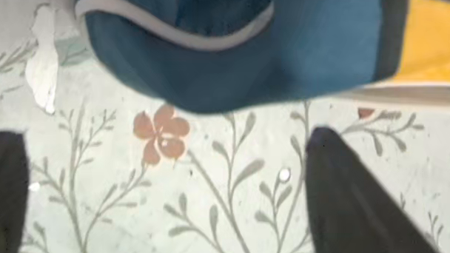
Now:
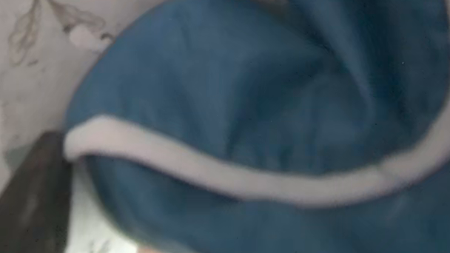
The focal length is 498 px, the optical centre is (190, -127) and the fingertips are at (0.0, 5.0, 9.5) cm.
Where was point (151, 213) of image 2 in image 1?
[132, 56]
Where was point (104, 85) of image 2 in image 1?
out of view
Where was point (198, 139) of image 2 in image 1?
[160, 13]
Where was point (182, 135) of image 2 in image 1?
[151, 9]
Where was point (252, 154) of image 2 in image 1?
[190, 26]
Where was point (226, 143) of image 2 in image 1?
[175, 18]
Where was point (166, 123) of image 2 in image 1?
[143, 2]
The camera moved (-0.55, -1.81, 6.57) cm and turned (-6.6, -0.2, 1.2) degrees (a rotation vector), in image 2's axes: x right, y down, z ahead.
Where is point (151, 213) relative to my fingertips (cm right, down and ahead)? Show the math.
In image 1: (132, 56)
Lens distortion: small
With the camera's turn undone = (132, 56) rotated by (6.6, 0.2, -1.2) degrees = (139, -6)
Parallax in y = -6 - 213 = -219 px
Pixels from centre = -6 - (-127) = 121 px
Depth = (focal length * move down - pixels from centre * move ahead) / parallax = (498 * (-1.81) - 121 * 6.57) / (-219) = (-901.38 - 794.97) / (-219) = -1696.35 / (-219) = 7.7 cm
Right of the camera: about -0.6 cm
Down from the camera: about 5.0 cm
Offset = (right, down, depth) - fingertips = (-0.6, 5.0, 7.7) - (0.0, 5.0, 9.5) = (-0.6, 0.0, -1.8) cm
Between the fingers? yes
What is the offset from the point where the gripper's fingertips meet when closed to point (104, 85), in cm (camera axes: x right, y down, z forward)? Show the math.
In image 1: out of view, so can't triangulate
Depth by eye: about 9.1 cm
Right of the camera: about -1.6 cm
Down from the camera: about 3.6 cm
Offset = (right, down, depth) - fingertips = (-1.6, 3.6, 9.1) - (0.0, 5.0, 9.5) = (-1.6, -1.4, -0.4) cm
Between the fingers? maybe
